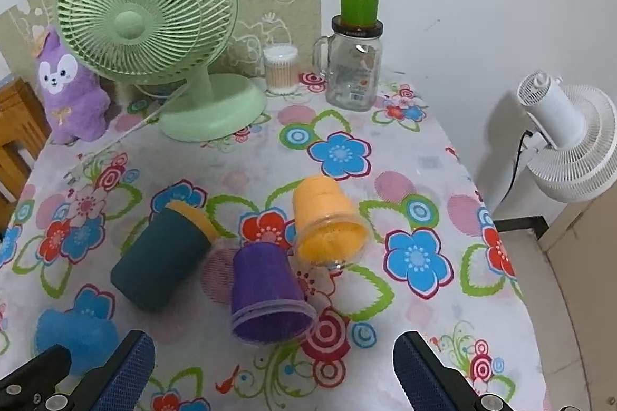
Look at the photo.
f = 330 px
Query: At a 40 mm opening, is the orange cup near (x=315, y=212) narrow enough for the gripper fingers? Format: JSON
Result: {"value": false}
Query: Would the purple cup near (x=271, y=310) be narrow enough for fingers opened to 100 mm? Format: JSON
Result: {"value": true}
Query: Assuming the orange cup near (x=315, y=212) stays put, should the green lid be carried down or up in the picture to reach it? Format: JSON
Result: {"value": "down"}
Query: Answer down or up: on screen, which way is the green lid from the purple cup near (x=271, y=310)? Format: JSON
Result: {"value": "up"}
